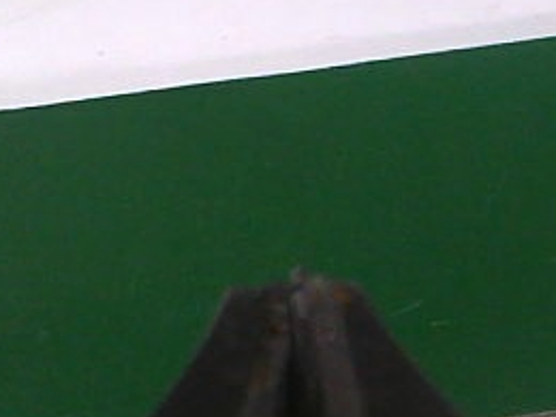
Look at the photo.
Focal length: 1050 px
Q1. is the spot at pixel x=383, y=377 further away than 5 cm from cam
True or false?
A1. true

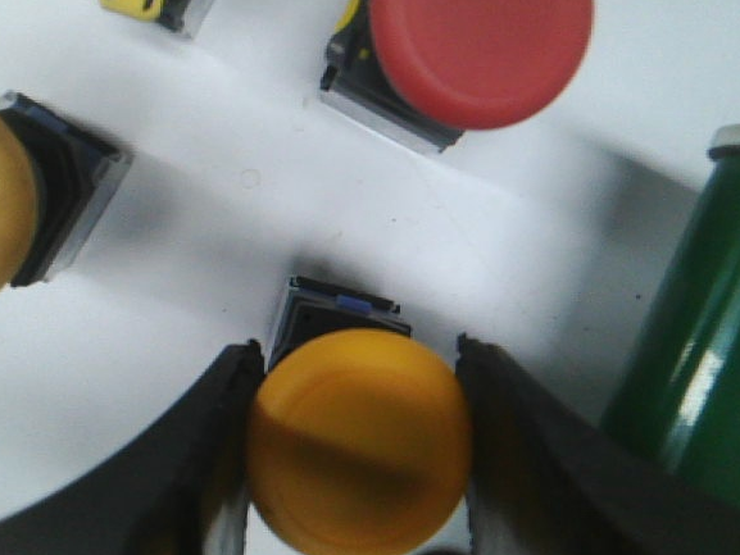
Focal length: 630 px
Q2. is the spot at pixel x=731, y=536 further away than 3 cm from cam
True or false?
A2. true

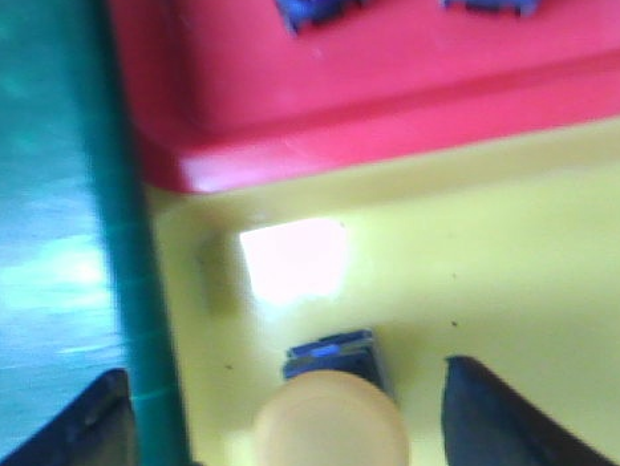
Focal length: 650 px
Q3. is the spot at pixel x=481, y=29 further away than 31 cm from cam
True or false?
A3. false

